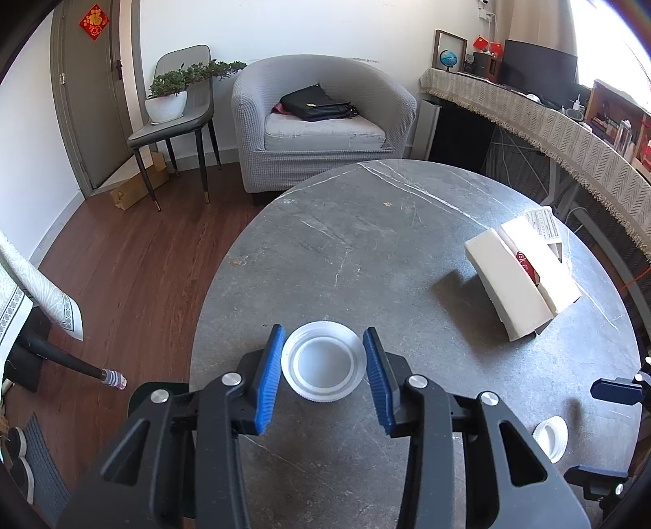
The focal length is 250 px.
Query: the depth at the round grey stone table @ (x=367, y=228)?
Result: Measured from the camera, the round grey stone table @ (x=367, y=228) is 195 millimetres away.
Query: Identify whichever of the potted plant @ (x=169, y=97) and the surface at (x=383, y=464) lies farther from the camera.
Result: Comparing how far the potted plant @ (x=169, y=97) and the surface at (x=383, y=464) are from the camera, the farther is the potted plant @ (x=169, y=97).
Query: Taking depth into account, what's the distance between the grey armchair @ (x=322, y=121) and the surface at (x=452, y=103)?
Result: The distance of the grey armchair @ (x=322, y=121) from the surface at (x=452, y=103) is about 814 millimetres.
